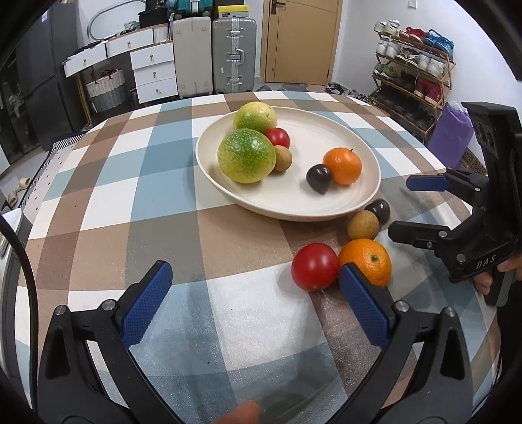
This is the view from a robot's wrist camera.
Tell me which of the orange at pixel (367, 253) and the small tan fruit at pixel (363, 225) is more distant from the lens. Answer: small tan fruit
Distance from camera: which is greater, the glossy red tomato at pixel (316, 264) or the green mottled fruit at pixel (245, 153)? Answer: green mottled fruit
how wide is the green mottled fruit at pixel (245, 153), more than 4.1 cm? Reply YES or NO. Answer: YES
